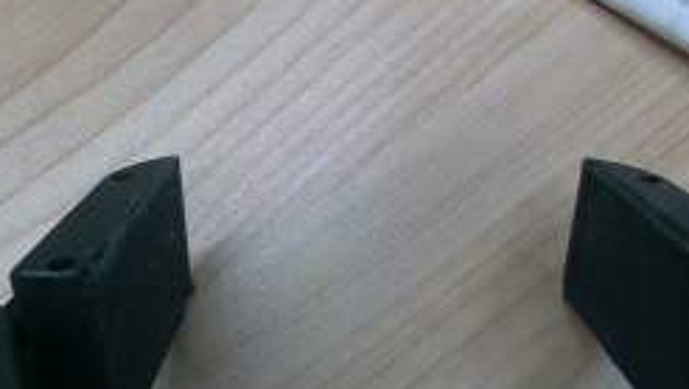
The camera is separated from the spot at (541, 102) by 12 cm.
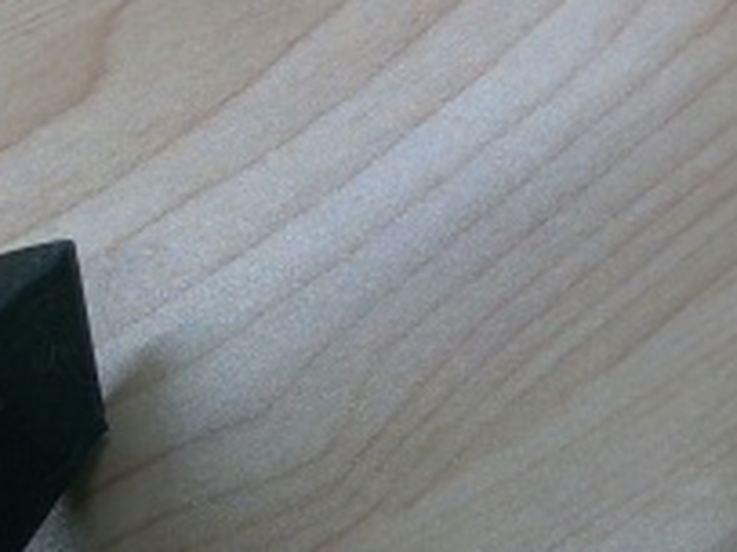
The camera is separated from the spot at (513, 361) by 10 cm.
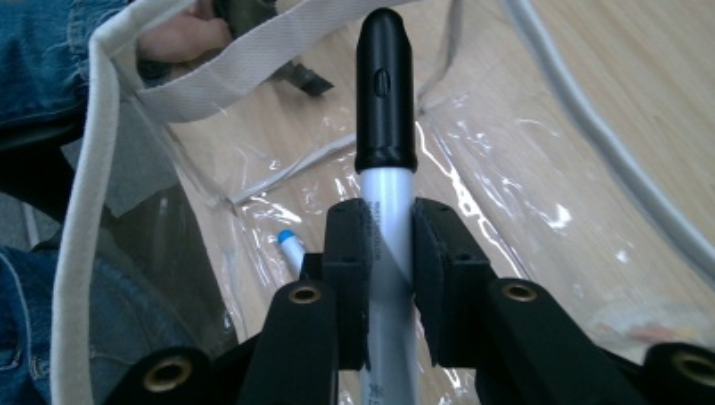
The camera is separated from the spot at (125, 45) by 14 cm.
